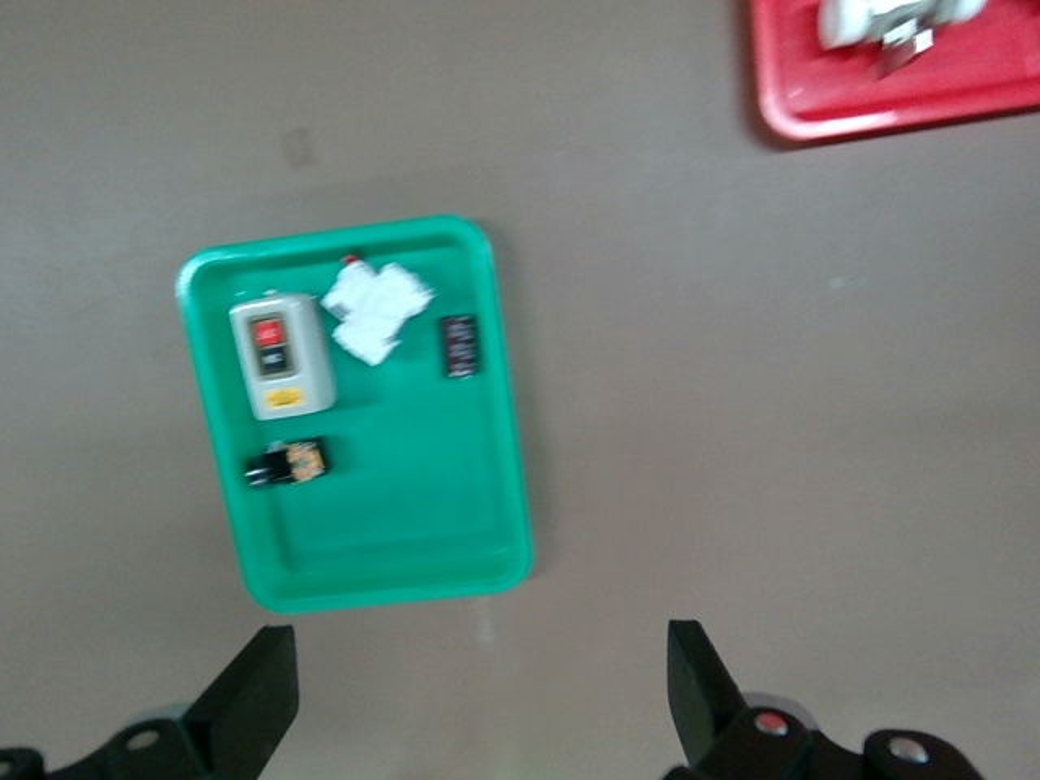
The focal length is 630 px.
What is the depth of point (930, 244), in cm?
52.3
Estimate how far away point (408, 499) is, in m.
0.58
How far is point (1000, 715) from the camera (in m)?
0.61
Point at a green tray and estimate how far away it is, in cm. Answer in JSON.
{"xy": [390, 535], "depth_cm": 58.7}
